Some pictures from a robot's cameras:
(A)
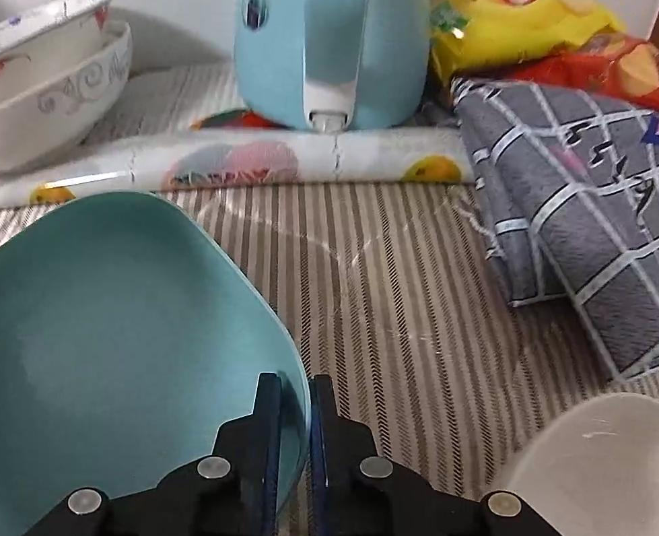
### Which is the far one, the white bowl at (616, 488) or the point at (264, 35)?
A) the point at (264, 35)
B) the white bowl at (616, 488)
A)

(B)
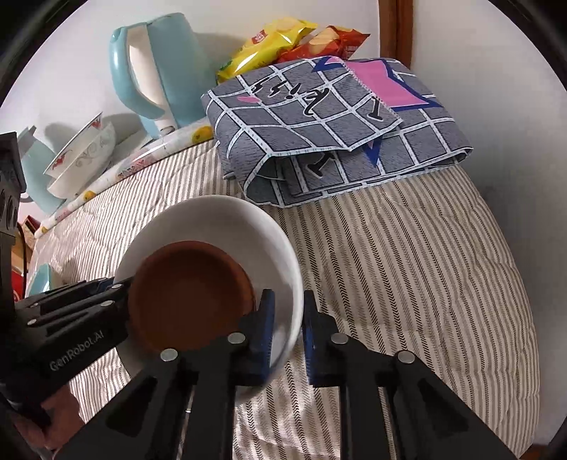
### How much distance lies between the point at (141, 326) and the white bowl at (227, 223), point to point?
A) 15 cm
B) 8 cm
B)

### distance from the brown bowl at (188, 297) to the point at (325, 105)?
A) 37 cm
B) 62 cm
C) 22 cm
C)

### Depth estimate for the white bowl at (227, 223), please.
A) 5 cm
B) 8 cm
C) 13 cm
C)

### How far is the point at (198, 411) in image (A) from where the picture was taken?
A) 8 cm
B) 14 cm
B)

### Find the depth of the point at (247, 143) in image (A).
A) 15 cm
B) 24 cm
B)

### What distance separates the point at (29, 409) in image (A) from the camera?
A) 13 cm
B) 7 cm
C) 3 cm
A)

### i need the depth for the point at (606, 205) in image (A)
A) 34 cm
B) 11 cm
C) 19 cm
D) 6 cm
C)

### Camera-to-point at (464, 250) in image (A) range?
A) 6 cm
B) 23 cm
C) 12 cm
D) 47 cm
B)

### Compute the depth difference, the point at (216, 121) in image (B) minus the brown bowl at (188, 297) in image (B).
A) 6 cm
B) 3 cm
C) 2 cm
A)

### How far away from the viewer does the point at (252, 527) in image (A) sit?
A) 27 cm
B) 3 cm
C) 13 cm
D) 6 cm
D)

